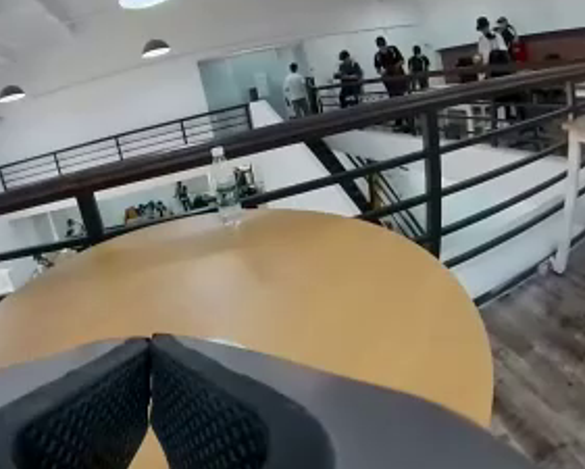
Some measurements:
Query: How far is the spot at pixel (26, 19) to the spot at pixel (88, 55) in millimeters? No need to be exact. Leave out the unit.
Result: 1468
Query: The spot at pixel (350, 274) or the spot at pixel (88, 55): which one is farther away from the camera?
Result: spot at pixel (88, 55)
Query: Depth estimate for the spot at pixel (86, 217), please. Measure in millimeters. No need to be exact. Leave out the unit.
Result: 931
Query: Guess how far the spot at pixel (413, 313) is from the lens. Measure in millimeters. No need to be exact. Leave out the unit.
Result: 547
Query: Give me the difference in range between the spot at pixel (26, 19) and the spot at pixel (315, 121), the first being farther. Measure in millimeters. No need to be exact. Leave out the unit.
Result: 2124
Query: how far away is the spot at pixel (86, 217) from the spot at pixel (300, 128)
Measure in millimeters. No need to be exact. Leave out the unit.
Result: 830
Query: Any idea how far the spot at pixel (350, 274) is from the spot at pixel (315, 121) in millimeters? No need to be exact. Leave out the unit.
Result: 655
